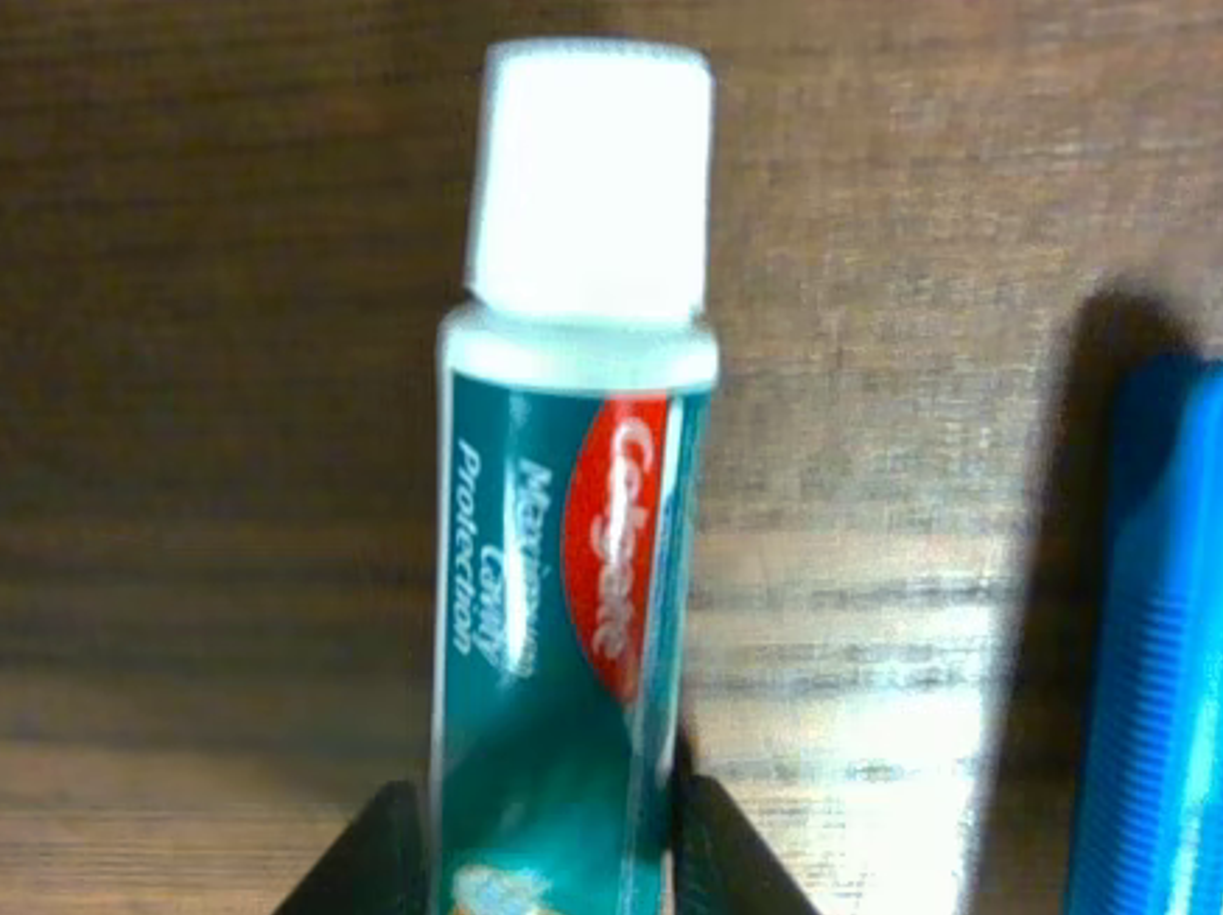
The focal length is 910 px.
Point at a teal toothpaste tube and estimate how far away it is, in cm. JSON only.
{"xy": [577, 348], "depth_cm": 6.9}
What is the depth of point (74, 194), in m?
0.088
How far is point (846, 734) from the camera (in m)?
0.097
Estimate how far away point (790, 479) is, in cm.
9.0
